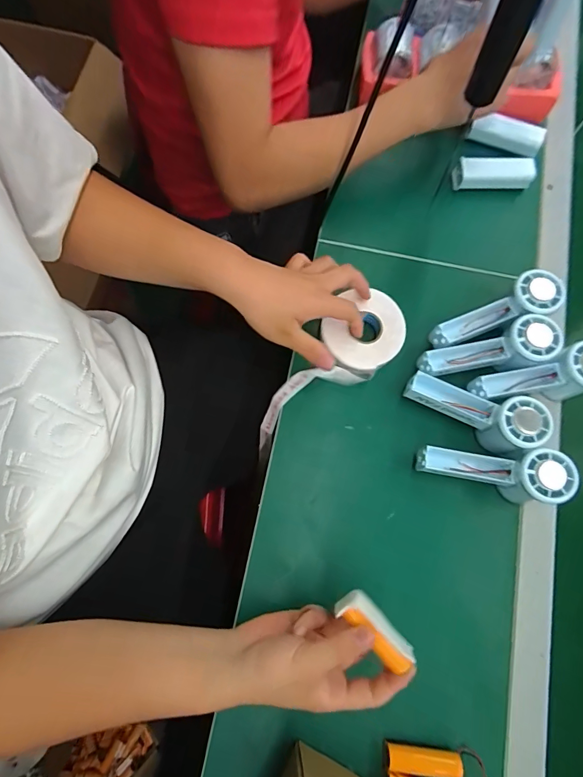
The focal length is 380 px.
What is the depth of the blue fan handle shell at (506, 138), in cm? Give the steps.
Edges: (472, 123), (542, 145)
True size ~ 10.7 cm
Apparent size = sqrt((542 - 472)**2 + (145 - 123)**2) = 73 px
Depth = focal length * true size / apparent size = 380 * 10.7 / 73 = 55.7 cm
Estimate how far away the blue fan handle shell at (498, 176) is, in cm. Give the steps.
Edges: (450, 174), (536, 172)
True size ~ 12.1 cm
Apparent size = sqrt((536 - 450)**2 + (174 - 172)**2) = 86 px
Depth = focal length * true size / apparent size = 380 * 12.1 / 86 = 53.5 cm
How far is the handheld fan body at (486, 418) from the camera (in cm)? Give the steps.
Edges: (403, 395), (553, 430)
True size ~ 17.5 cm
Apparent size = sqrt((553 - 403)**2 + (430 - 395)**2) = 154 px
Depth = focal length * true size / apparent size = 380 * 17.5 / 154 = 43.2 cm
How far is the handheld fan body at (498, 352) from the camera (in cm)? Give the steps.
Edges: (416, 368), (561, 331)
True size ~ 17.7 cm
Apparent size = sqrt((561 - 416)**2 + (368 - 331)**2) = 150 px
Depth = focal length * true size / apparent size = 380 * 17.7 / 150 = 44.8 cm
